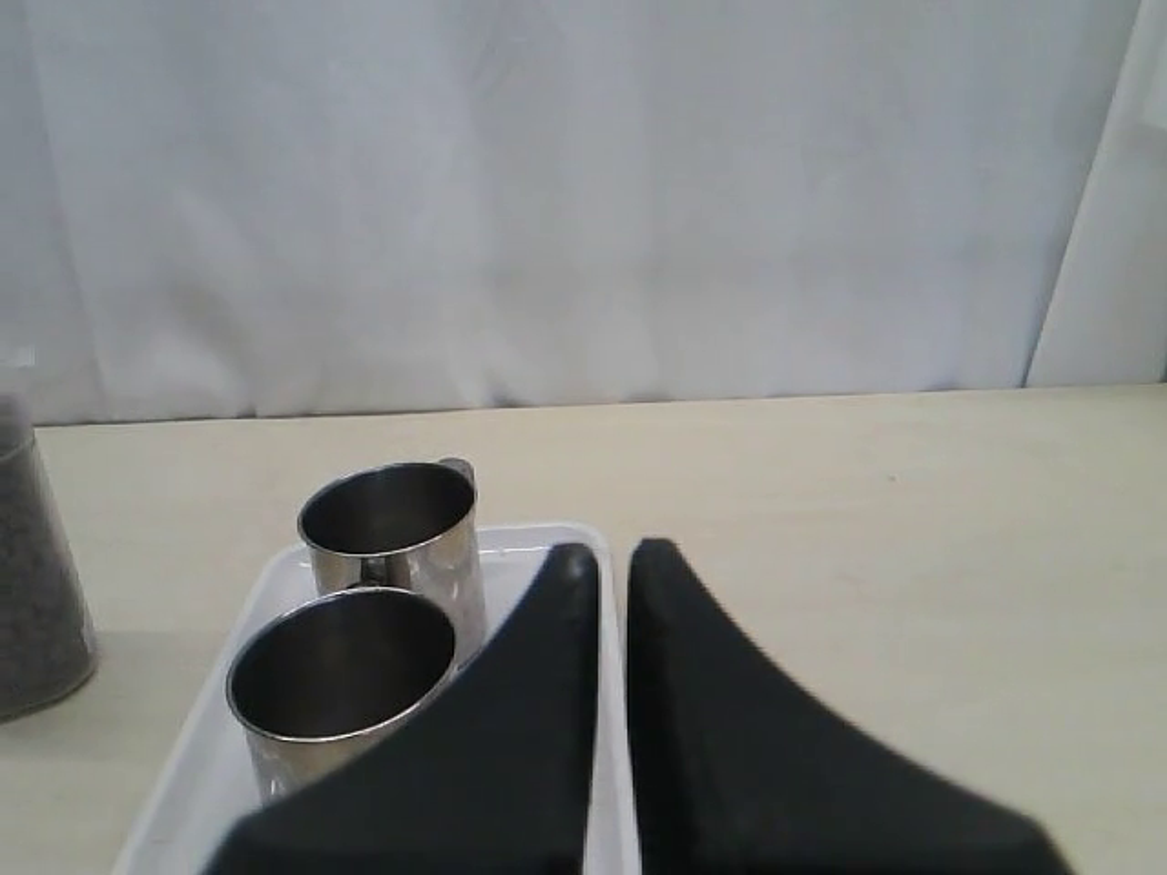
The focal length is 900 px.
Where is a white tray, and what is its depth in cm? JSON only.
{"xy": [205, 788], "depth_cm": 38.3}
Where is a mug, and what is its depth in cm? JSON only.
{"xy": [394, 524], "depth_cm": 47.6}
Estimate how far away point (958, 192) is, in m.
0.640
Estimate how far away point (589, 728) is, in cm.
7.7
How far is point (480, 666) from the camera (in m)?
0.083
